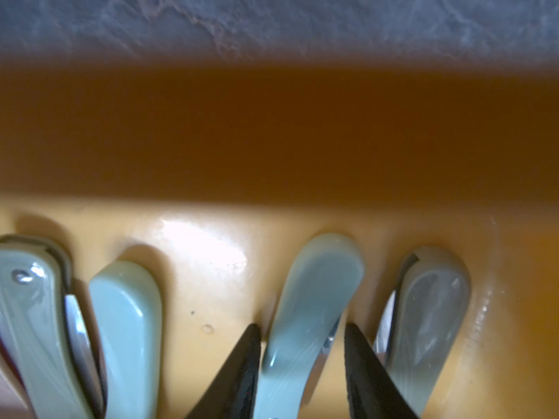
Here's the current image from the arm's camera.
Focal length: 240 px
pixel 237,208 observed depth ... 8.0 centimetres
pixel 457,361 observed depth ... 9.2 centimetres
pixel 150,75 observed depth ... 7.0 centimetres
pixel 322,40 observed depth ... 6.2 centimetres
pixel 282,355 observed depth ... 9.3 centimetres
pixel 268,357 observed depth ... 9.4 centimetres
